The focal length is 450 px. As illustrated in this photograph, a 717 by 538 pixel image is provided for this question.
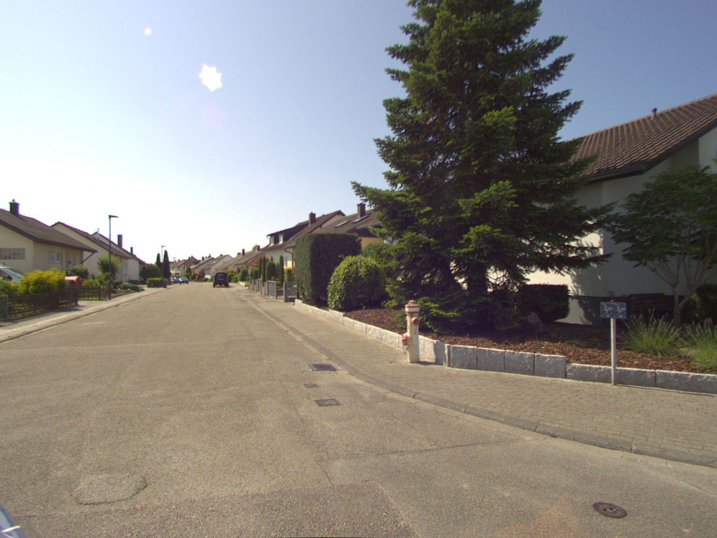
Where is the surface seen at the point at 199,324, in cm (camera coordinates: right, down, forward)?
(-510, 173, 1403)

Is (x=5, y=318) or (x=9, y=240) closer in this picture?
(x=5, y=318)

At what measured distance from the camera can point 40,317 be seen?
16321 millimetres

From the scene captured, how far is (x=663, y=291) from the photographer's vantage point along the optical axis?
12.9 metres

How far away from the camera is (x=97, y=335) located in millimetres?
11250

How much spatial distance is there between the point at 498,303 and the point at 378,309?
5679mm

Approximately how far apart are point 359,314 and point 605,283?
22.1ft

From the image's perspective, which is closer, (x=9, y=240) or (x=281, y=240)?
(x=9, y=240)

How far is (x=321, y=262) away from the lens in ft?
55.5

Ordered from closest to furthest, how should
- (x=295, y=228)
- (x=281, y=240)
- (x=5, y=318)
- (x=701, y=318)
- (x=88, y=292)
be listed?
(x=701, y=318) → (x=5, y=318) → (x=88, y=292) → (x=281, y=240) → (x=295, y=228)

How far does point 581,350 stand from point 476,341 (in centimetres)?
170

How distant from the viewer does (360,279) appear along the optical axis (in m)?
14.7

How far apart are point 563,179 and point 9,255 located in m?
32.3

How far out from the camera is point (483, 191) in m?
10.3

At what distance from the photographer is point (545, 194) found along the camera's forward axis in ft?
33.1

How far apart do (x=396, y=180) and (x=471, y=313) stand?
14.6ft

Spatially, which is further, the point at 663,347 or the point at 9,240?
the point at 9,240

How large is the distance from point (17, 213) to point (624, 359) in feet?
139

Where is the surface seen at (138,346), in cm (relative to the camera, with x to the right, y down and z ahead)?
(-482, 164, 948)

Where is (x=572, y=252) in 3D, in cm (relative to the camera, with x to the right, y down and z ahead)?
(490, -37, 1062)

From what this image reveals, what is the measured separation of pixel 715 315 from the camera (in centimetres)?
1052

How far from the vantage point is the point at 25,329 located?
12534 mm

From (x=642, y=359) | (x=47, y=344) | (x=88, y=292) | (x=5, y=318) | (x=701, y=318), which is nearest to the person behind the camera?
(x=642, y=359)
